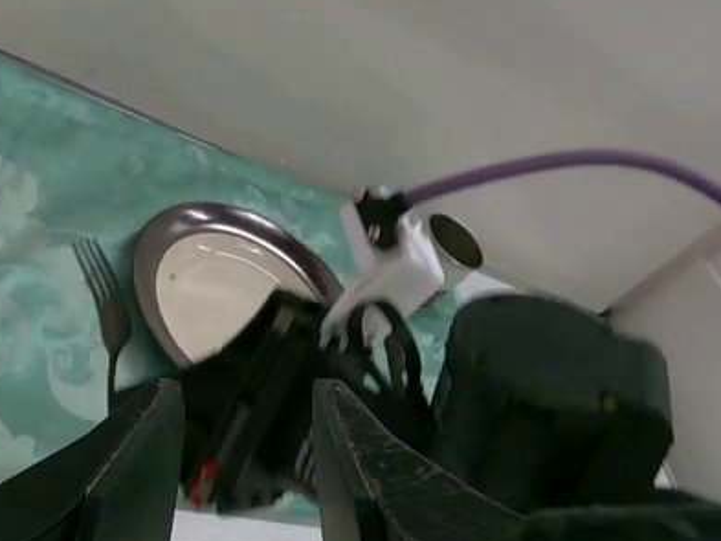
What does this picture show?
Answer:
Dark gripper parts and a cable reach over a patterned tabletop holding a silver-rimmed plate, a fork and a cup, with a pale wall behind.
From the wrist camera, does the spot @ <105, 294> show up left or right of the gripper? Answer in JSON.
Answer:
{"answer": "left"}
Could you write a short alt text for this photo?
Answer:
A robot's view of a fork, a plate and a cup on a patterned surface, with dark machinery in front.
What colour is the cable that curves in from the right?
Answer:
Purple
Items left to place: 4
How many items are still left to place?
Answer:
There are 4 items left to place.
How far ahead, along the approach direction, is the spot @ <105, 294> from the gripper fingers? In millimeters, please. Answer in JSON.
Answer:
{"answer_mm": 279}
